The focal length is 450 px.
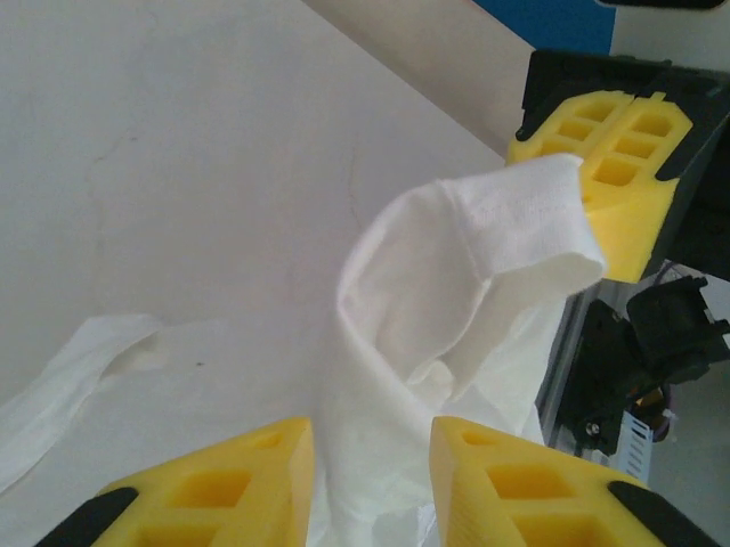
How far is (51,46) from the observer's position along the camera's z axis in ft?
1.533

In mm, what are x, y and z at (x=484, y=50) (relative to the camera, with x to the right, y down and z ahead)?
(179, -336, 673)

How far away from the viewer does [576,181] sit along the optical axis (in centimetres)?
11.5

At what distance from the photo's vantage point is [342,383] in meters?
0.130

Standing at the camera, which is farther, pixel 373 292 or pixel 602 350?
pixel 602 350

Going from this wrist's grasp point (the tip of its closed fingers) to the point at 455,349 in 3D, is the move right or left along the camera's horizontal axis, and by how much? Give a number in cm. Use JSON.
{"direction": "right", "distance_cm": 2.5}

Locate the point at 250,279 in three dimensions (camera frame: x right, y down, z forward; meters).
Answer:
(-0.107, 0.006, 0.415)

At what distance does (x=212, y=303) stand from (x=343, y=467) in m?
0.273

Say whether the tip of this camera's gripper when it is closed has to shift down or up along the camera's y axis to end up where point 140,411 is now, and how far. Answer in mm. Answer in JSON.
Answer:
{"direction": "down", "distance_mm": 67}

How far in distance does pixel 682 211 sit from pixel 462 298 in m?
0.080

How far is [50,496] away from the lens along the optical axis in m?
0.281

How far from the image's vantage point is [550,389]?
0.477 metres

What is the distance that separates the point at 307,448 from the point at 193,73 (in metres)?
0.553

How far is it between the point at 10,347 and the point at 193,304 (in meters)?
0.127

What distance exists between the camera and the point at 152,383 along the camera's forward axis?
0.337 meters

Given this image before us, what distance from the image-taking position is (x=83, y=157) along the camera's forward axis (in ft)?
1.363

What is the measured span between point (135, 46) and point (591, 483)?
615 millimetres

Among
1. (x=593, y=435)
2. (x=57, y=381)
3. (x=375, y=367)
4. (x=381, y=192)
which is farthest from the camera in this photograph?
(x=381, y=192)

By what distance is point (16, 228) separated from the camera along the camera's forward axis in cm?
35.9

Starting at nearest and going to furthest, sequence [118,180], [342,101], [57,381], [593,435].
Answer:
[57,381] → [118,180] → [593,435] → [342,101]

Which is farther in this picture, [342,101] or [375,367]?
[342,101]

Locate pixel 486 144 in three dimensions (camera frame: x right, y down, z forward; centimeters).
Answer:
(18.5, -19.7, 68.6)

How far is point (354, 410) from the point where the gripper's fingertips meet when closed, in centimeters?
4.2

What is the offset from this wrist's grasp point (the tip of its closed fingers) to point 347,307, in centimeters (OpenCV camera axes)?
(-0.7, -2.5, 3.1)

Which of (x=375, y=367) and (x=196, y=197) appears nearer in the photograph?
(x=375, y=367)

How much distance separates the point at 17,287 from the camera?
337mm

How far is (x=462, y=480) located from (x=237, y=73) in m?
0.592
